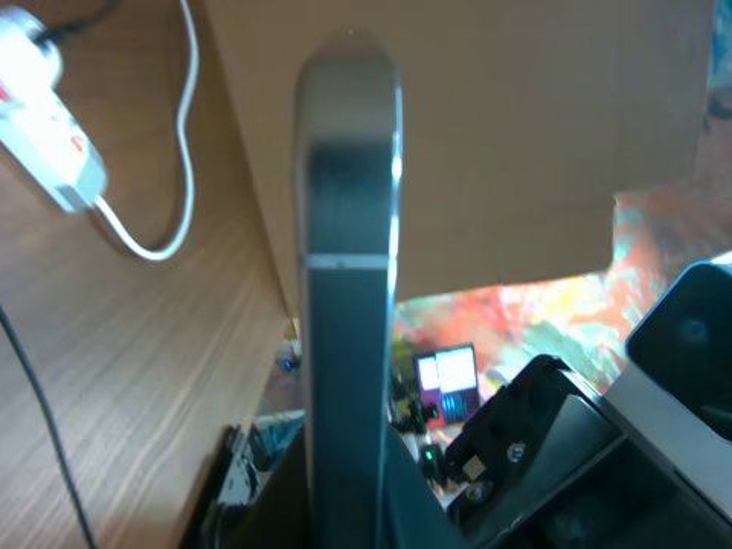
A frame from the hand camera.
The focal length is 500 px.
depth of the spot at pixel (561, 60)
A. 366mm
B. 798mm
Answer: B. 798mm
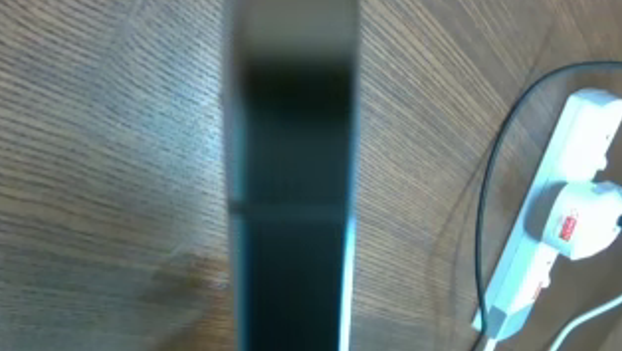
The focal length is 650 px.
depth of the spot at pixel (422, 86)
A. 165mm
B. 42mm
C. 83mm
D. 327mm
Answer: D. 327mm
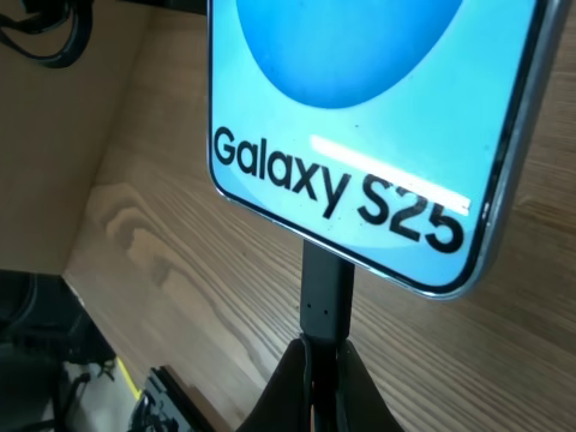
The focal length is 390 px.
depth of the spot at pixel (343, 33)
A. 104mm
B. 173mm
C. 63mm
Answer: C. 63mm
